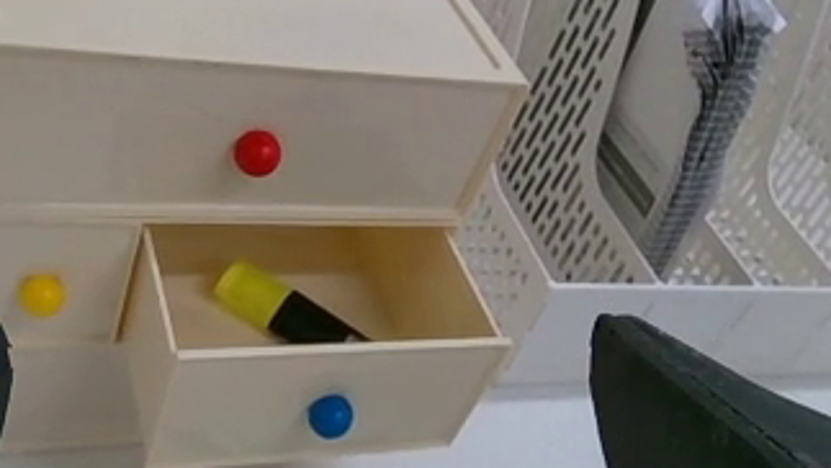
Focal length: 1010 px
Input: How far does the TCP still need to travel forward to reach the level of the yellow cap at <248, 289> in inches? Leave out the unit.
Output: 8.1
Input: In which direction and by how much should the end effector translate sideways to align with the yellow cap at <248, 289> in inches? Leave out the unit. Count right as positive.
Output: -1.3
